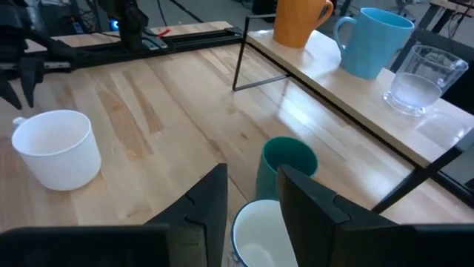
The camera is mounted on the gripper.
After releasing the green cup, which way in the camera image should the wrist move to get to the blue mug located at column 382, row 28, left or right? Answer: right
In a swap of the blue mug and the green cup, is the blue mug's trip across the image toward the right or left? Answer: left
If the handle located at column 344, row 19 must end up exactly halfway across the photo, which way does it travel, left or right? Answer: left
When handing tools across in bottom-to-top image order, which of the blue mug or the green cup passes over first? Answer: the green cup
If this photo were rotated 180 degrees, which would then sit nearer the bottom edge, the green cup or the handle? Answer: the handle
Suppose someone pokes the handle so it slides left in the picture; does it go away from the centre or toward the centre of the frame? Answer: toward the centre
